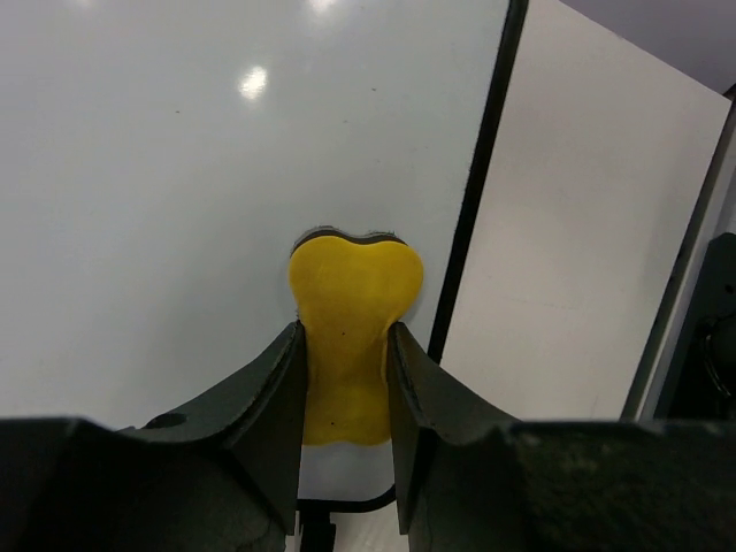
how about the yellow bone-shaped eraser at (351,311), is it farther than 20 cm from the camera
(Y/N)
N
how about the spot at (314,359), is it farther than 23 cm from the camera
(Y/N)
N
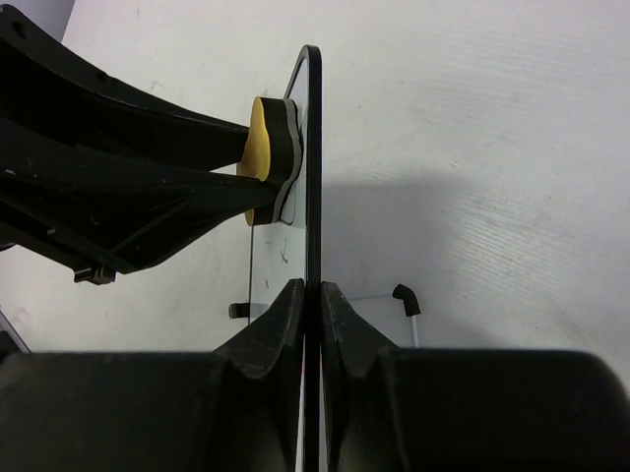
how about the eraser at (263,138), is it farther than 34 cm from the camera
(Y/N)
N
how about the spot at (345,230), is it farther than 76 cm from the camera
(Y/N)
N
